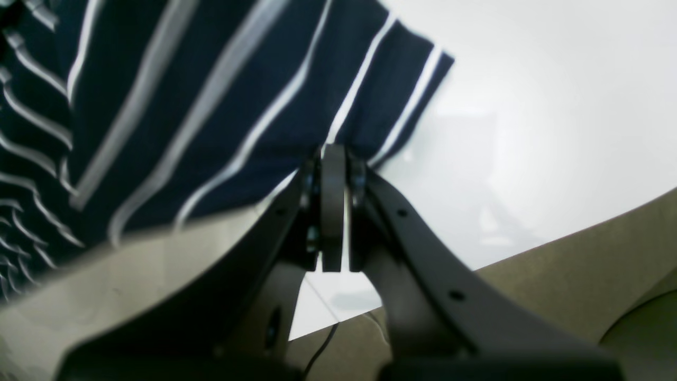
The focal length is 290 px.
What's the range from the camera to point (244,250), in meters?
about 0.07 m
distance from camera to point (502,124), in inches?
about 6 in
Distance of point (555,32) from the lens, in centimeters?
about 13 cm
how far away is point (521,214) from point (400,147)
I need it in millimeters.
about 82 mm
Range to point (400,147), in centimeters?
about 16 cm
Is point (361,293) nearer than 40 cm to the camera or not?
yes
